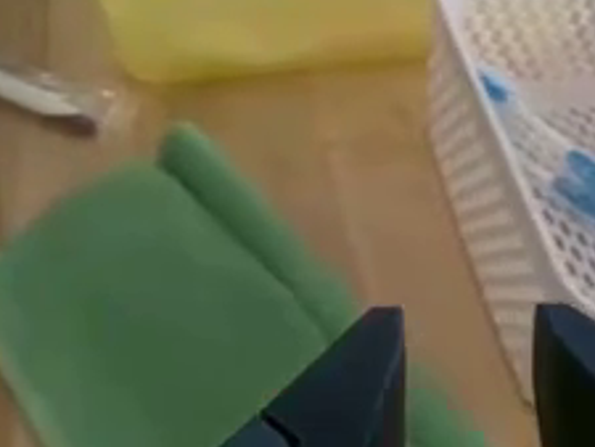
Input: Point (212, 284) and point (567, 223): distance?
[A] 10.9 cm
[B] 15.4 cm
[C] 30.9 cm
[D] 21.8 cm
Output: B
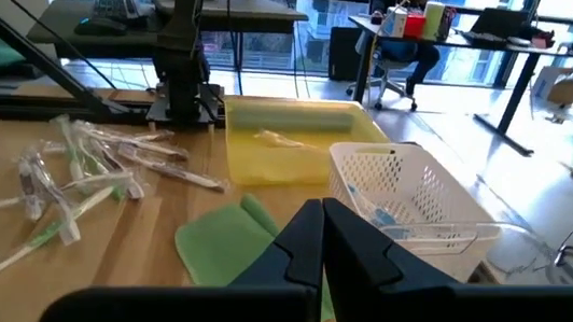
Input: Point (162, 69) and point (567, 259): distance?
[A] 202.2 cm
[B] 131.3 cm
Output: A
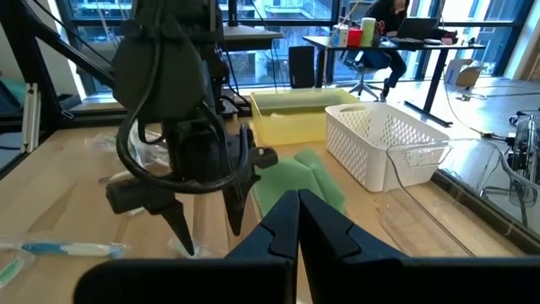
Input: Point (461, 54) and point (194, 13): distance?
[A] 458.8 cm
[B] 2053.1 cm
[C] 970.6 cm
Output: A
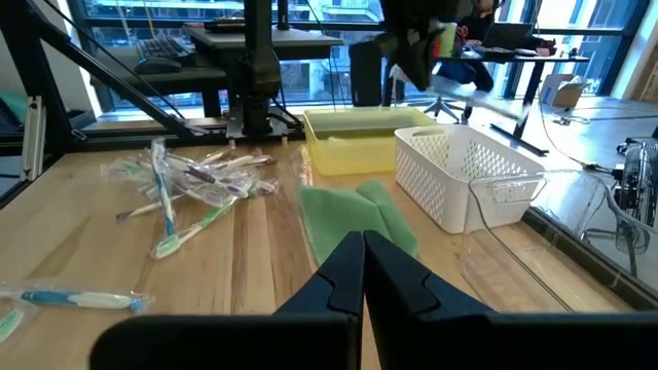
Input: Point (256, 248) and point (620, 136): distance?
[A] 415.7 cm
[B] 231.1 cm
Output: A
